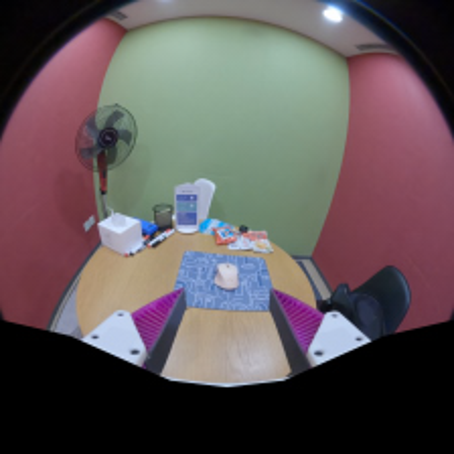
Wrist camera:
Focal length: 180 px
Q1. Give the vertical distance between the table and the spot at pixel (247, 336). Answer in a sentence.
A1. It's 0 mm up.

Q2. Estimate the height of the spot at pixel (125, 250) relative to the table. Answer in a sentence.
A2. It's 19 mm up.

